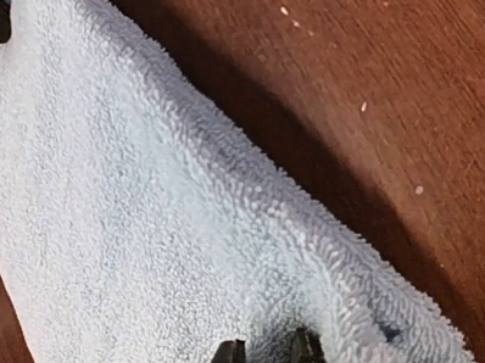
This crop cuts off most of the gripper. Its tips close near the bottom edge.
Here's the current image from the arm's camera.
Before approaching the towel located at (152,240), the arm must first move 3.4 centimetres to the left and 1.3 centimetres up.
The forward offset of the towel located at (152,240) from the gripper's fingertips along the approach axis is 3.2 centimetres.
